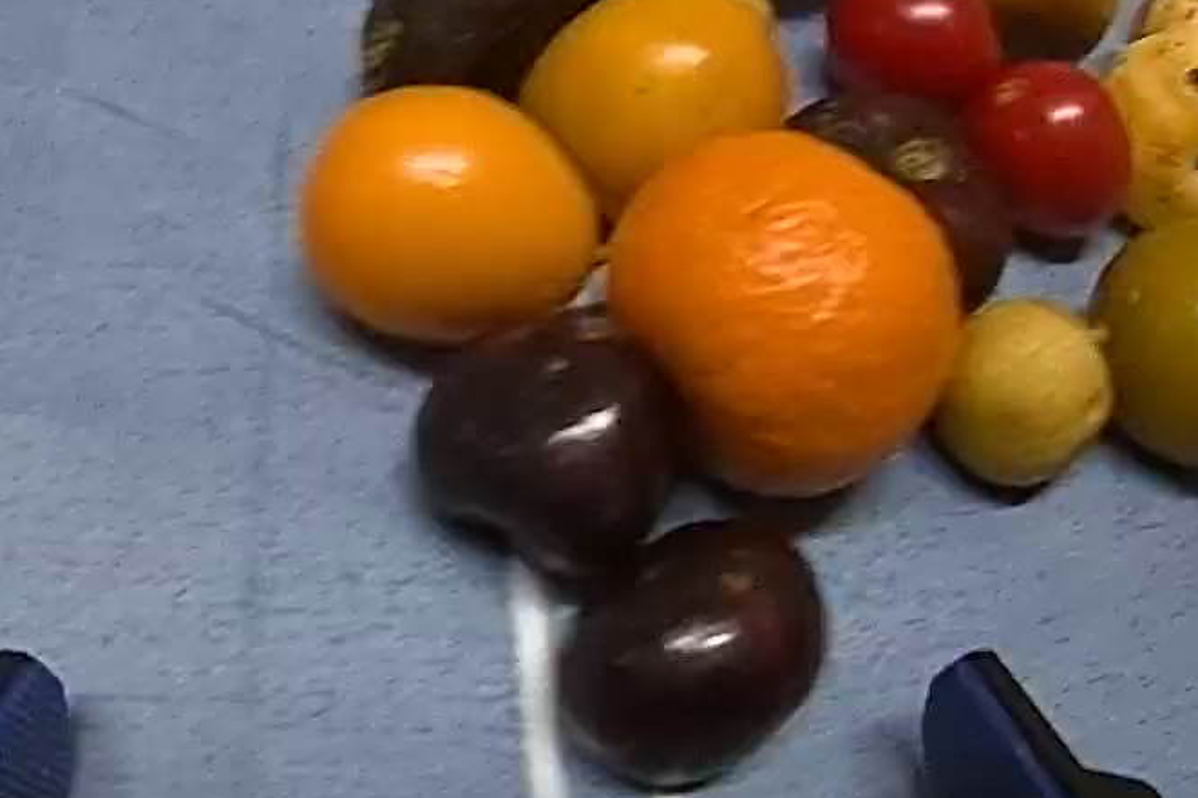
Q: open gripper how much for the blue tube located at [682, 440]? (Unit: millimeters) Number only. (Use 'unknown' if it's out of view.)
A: unknown
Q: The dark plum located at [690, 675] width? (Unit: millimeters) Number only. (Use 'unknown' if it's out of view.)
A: 32
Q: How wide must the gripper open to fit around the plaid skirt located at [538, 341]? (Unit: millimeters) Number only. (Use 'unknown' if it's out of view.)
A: unknown
